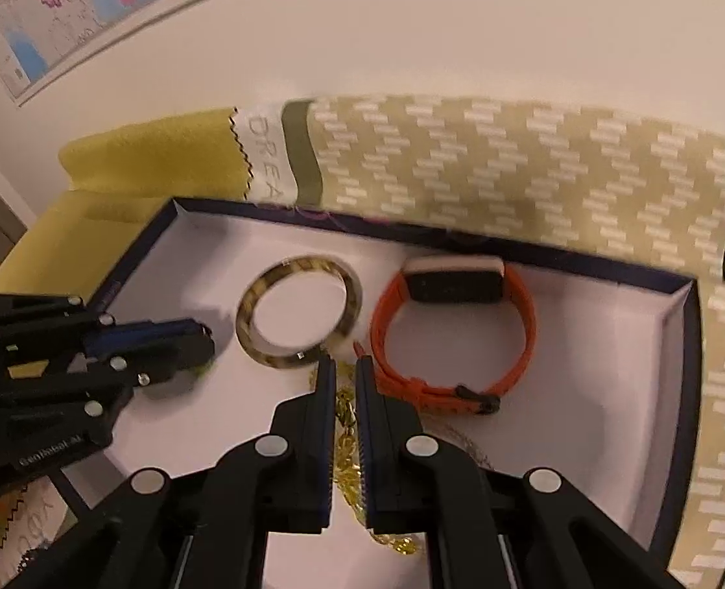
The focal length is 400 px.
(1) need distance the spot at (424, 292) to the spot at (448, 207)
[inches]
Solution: Measured in 3D, the distance from the spot at (424, 292) to the spot at (448, 207) is 4 in.
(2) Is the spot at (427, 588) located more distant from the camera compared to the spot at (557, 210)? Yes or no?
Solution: no
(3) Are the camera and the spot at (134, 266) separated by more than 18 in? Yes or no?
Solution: no
